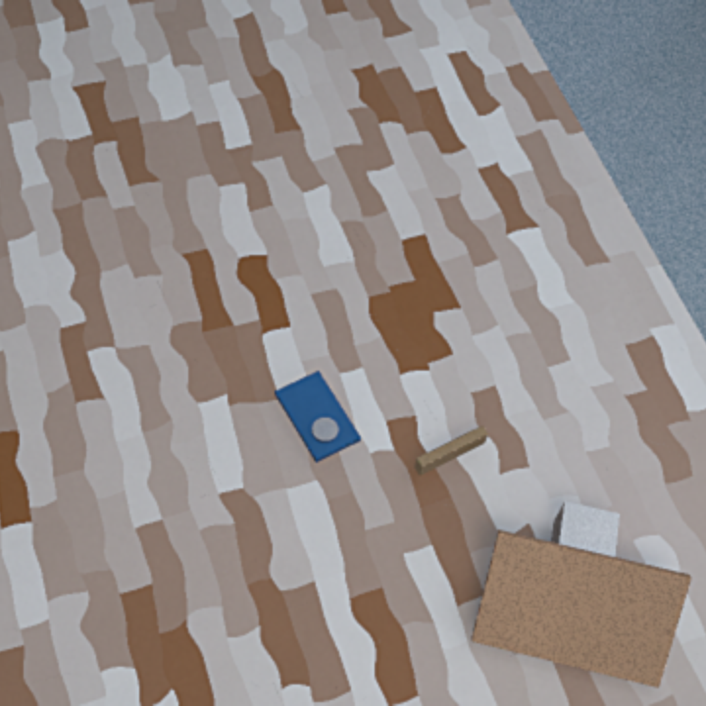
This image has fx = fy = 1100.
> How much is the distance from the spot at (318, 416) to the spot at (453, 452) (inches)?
About 5.3 in.
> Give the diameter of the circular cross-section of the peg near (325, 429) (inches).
About 1.0 in.
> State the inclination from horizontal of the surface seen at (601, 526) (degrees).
About 0 deg.
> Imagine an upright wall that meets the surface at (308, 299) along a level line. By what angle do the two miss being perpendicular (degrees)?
About 0 deg.
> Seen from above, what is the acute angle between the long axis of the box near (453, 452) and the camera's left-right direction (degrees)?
About 30 deg.
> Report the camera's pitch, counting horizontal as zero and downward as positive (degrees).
About 59 deg.
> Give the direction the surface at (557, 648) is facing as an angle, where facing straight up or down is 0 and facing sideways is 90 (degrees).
About 44 deg.
